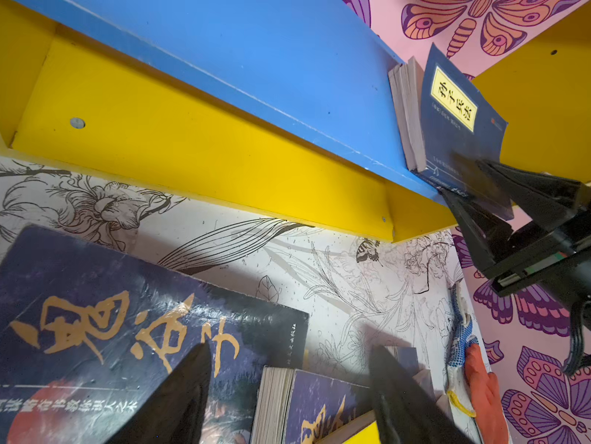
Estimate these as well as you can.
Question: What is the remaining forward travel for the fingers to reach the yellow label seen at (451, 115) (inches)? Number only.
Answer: 8.8

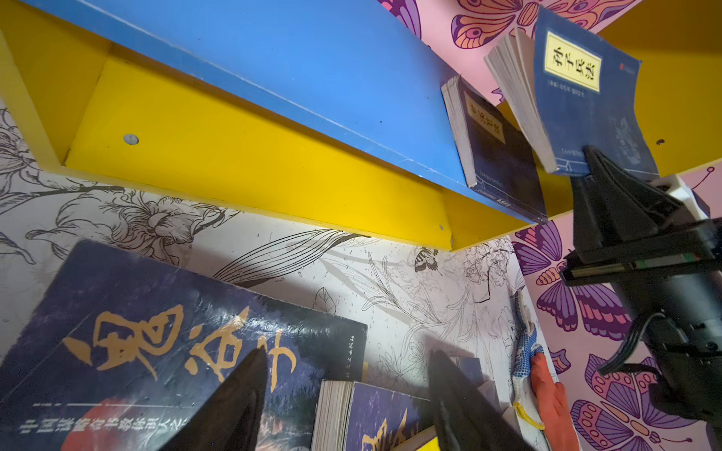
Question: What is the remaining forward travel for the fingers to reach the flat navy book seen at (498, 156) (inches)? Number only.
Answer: 9.3

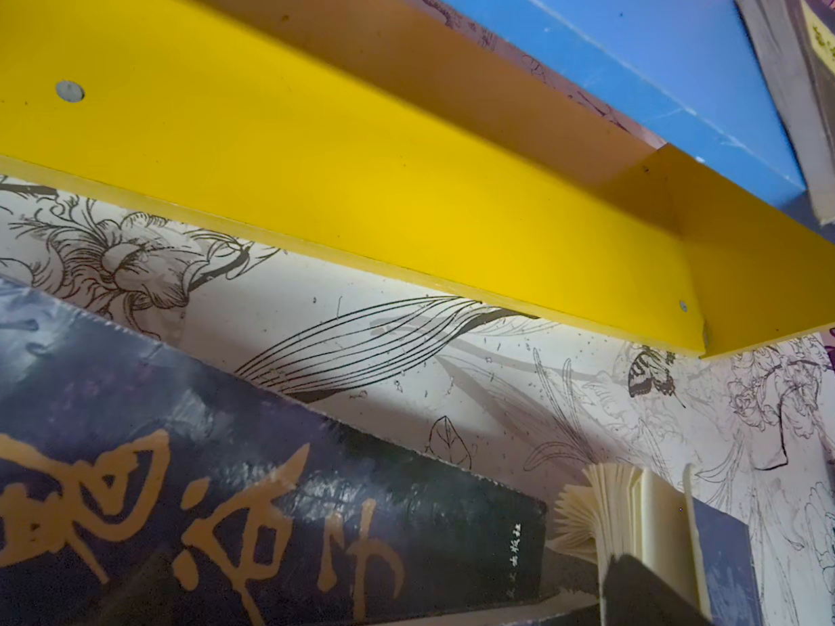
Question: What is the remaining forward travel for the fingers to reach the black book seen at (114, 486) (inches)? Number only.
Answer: 0.9

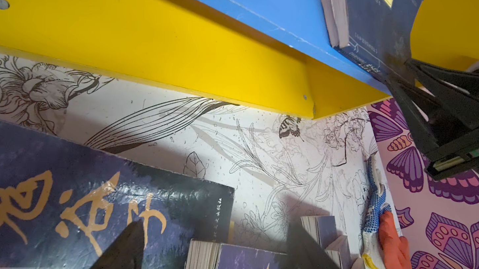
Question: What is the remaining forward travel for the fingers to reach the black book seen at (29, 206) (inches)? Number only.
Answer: 1.1

